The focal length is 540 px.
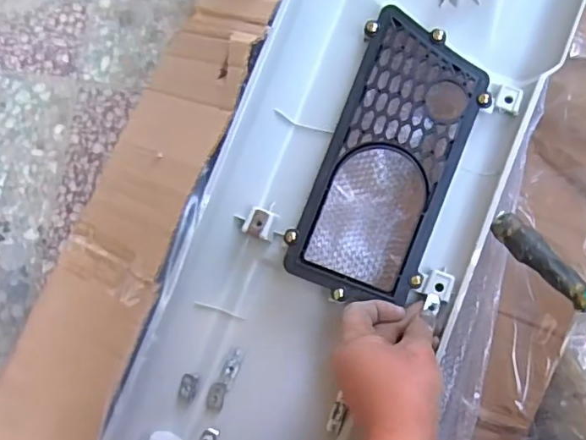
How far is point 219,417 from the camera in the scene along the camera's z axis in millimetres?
537

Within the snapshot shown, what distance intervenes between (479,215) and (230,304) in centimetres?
26.1

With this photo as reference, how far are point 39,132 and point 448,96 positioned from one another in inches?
18.90

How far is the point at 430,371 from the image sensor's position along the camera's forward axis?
40.3 cm

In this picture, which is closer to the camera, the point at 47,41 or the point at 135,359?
the point at 135,359

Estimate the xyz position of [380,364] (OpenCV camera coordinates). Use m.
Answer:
(0.070, 0.113, 0.411)

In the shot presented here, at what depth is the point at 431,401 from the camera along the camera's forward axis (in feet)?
1.29

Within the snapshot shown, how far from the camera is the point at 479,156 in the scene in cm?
51.0

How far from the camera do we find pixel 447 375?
1.699 ft

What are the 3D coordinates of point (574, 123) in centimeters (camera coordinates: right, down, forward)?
(28.3, -9.8, 50.5)

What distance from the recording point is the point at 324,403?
0.52 metres

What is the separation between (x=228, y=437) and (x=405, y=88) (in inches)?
14.97

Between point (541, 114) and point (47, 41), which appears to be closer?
point (541, 114)

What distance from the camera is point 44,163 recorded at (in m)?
0.69

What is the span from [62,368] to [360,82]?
36.9 centimetres

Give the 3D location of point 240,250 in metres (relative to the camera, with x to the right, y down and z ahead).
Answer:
(-0.047, 0.031, 0.548)

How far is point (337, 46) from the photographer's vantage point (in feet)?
1.86

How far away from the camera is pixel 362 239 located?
575 mm

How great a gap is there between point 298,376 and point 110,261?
0.674 feet

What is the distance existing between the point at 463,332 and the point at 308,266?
0.17 m

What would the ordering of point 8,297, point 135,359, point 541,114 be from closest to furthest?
1. point 135,359
2. point 541,114
3. point 8,297

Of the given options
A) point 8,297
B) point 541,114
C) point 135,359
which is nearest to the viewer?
point 135,359
